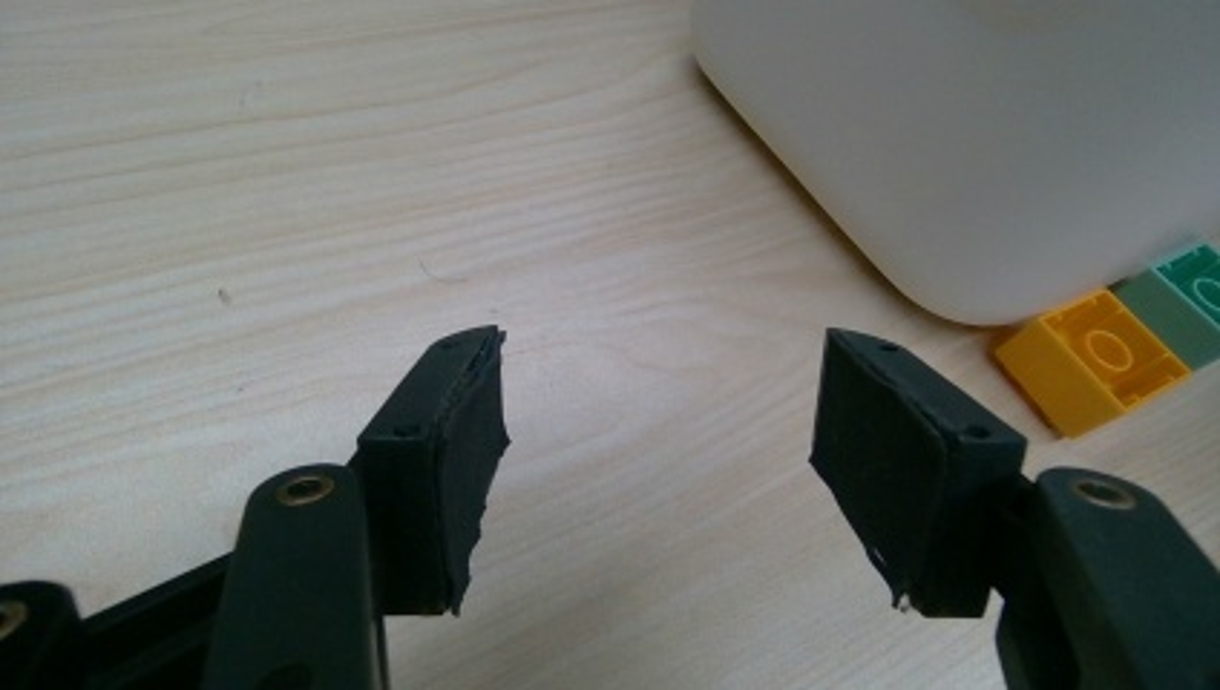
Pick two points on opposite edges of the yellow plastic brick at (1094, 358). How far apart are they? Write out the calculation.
Physical span ≈ 3.8 cm
Edge pixels: (1037, 407), (1138, 322)
Apparent span = sqrt((1138 - 1037)^2 + (407 - 322)^2) = 132 px
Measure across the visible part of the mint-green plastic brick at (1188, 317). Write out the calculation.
Physical span ≈ 3.2 cm
Edge pixels: (1162, 266), (1210, 361)
Apparent span = sqrt((1210 - 1162)^2 + (361 - 266)^2) = 106 px
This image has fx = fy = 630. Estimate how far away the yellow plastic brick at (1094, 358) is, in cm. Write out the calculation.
Depth = focal length * physical span / apparent span = 630 * 3.8 / 132 = 18.1 cm
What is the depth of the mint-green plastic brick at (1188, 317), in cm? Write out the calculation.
Depth = focal length * physical span / apparent span = 630 * 3.2 / 106 = 19.0 cm
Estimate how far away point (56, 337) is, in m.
0.149
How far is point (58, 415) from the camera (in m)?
0.140
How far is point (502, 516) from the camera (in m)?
0.143
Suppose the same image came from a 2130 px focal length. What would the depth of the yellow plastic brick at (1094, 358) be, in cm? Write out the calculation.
Depth = focal length * physical span / apparent span = 2130 * 3.8 / 132 = 61.3 cm
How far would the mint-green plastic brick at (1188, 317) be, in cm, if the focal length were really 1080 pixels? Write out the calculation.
Depth = focal length * physical span / apparent span = 1080 * 3.2 / 106 = 32.6 cm
